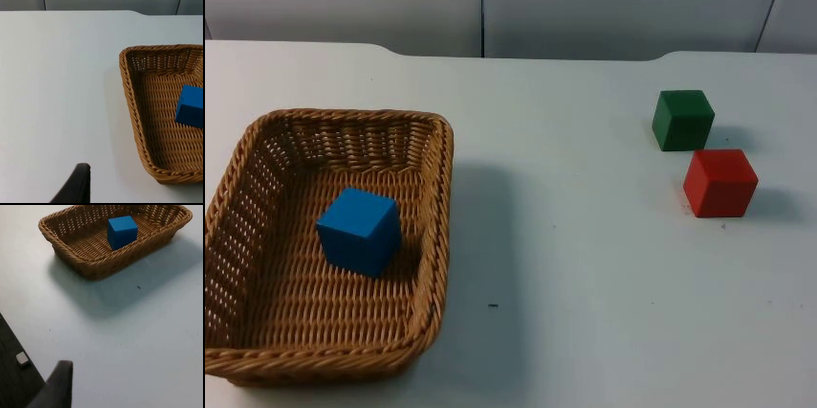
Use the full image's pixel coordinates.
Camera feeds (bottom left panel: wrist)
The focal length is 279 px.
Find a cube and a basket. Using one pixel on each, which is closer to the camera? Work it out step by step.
Cube: at (121, 231), depth ≈ 56.3 cm
Basket: at (93, 263), depth ≈ 49.2 cm
Depths: 49.2 < 56.3
Closer: basket
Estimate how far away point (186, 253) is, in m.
0.613
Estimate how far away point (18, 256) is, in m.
0.615
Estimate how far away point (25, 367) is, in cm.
128.9
